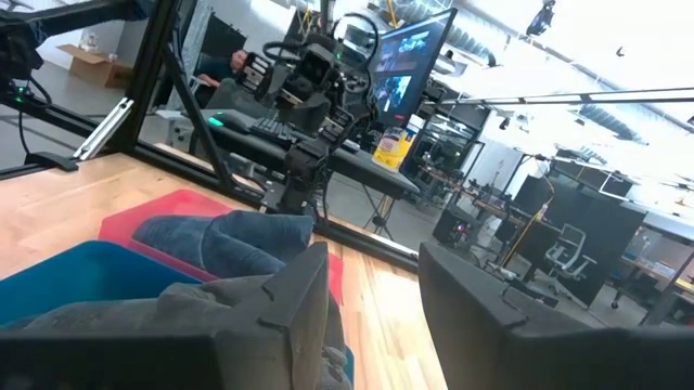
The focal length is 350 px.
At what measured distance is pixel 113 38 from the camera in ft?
12.859

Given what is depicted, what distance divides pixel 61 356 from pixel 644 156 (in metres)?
5.240

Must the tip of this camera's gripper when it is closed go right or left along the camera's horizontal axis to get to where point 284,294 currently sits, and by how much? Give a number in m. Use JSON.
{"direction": "left", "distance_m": 0.022}

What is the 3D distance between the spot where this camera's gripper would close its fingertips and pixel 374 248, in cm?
72.6

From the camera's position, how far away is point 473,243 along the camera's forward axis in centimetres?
412.3

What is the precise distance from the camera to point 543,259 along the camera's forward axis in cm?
373.0

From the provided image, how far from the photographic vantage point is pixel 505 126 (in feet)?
14.891

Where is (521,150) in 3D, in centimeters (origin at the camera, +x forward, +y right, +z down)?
(444.1, 225.1, -59.1)

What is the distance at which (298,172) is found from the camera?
2.421ft

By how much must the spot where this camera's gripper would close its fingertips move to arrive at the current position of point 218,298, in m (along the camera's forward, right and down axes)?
(0.162, -0.108, 0.061)

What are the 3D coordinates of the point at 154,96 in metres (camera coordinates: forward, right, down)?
(0.720, -0.393, -0.206)

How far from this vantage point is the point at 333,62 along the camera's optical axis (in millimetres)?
542

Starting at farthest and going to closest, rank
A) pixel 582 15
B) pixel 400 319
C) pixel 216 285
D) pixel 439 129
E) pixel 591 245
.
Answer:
1. pixel 439 129
2. pixel 591 245
3. pixel 582 15
4. pixel 400 319
5. pixel 216 285

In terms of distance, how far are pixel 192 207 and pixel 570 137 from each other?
4.862 metres

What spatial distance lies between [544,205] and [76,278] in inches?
169.59

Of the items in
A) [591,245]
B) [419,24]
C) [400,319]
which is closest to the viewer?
[400,319]

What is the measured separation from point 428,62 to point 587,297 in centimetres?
360.3

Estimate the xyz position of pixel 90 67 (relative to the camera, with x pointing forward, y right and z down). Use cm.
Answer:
(372.3, -272.4, -138.3)

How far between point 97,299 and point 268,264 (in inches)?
6.01

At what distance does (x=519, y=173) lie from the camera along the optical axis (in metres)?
4.418

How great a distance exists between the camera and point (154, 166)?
726 millimetres

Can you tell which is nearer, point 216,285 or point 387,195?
point 216,285

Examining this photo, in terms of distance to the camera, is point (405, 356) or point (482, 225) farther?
point (482, 225)

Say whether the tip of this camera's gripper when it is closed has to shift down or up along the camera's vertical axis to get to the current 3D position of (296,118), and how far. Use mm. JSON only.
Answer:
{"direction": "up", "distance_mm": 127}

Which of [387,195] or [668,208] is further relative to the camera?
[668,208]

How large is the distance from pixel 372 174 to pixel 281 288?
1078mm

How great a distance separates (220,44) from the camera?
3883 mm
